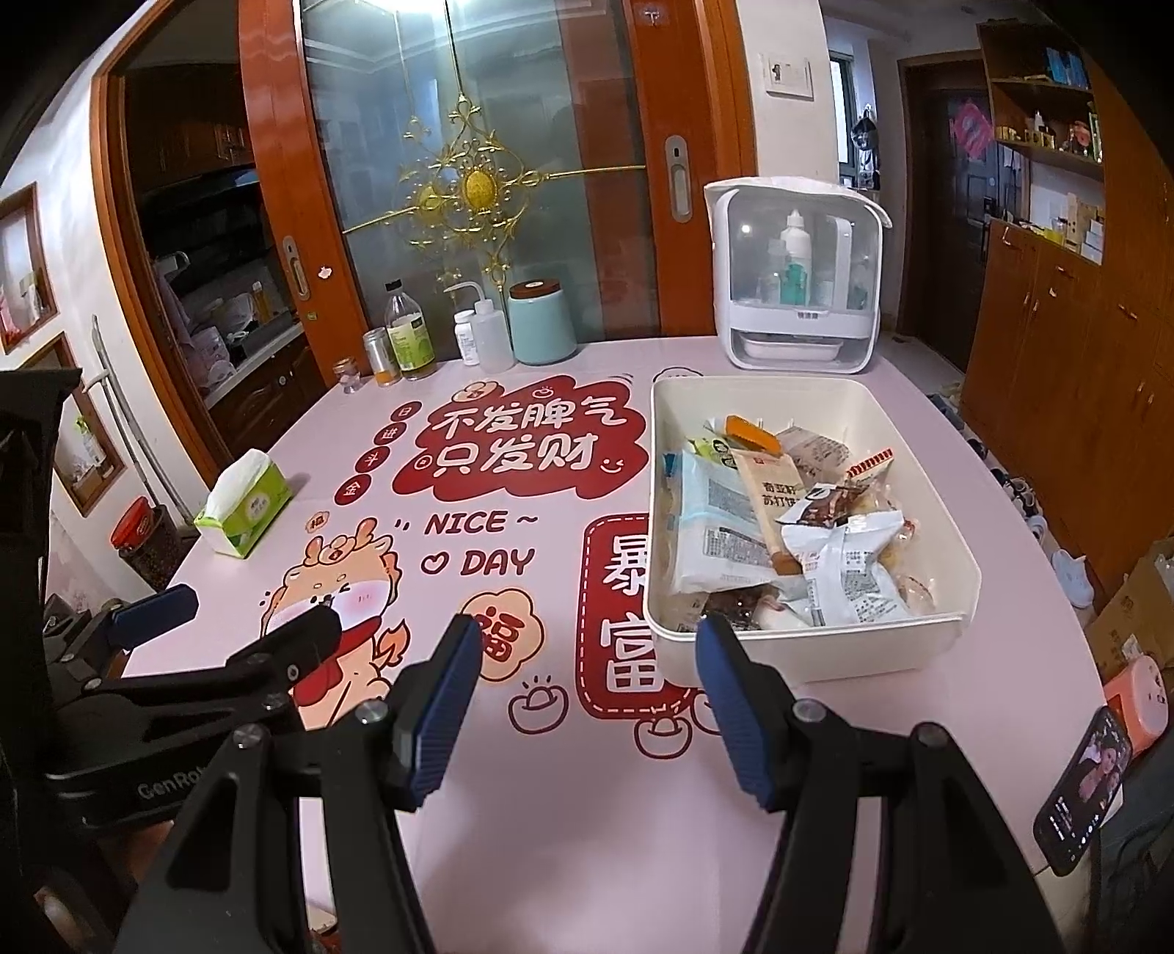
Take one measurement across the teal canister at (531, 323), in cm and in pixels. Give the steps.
Physical size ≈ 10.3 cm
Edges: (510, 327), (570, 317)
Size in pixels = √((570 − 510)² + (327 − 317)²) = 61 px
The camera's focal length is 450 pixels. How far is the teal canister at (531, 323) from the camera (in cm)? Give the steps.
Distance = focal length × physical size ÷ size in pixels = 450 × 10.3 ÷ 61 = 76.0 cm
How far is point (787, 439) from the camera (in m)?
0.421
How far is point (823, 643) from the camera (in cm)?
23.4
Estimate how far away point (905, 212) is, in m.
2.011
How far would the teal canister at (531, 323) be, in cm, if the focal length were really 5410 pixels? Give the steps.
Distance = focal length × physical size ÷ size in pixels = 5410 × 10.3 ÷ 61 = 913.5 cm
